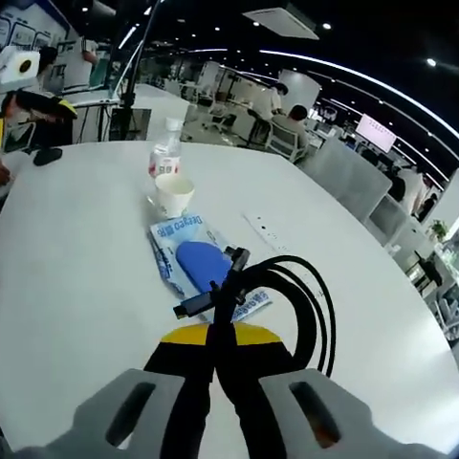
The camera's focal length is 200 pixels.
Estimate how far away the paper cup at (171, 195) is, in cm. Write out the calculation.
Real size ≈ 6.3 cm
Endpoints: (156, 196), (192, 194)
Size in the image = √((192 - 156)² + (196 - 194)²) = 36 px
Depth = focal length × real size / size in the image = 200 × 6.3 / 36 = 35.0 cm
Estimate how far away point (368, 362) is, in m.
0.266
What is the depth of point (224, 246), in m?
0.371
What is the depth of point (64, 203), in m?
0.337
